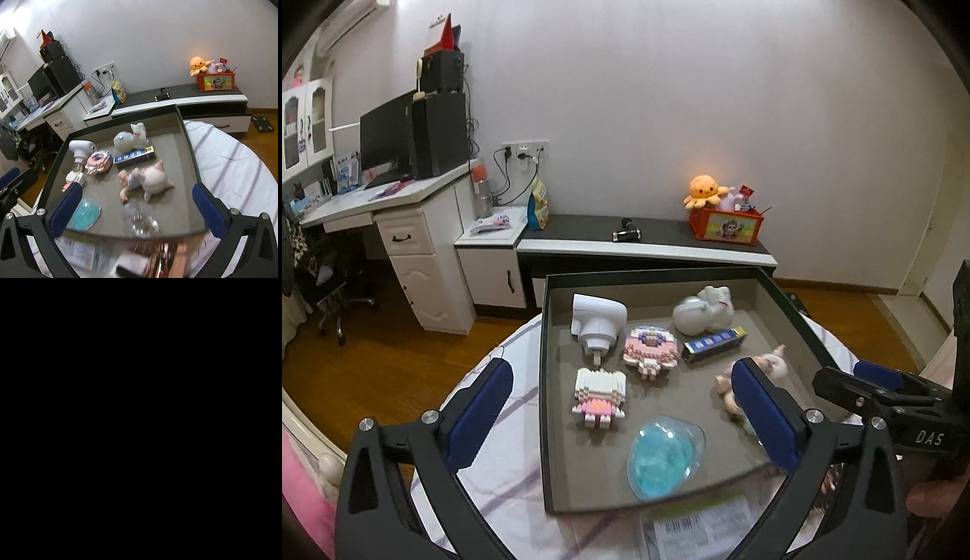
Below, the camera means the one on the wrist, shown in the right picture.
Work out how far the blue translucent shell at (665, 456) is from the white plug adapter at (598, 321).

roughly 13.8 cm

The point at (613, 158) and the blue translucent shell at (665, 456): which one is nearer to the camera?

the blue translucent shell at (665, 456)

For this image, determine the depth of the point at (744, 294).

roughly 34.1 cm

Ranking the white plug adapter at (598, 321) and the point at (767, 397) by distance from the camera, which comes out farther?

the white plug adapter at (598, 321)

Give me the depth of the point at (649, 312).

roughly 32.4 cm

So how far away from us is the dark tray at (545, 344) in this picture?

roughly 22.5 cm

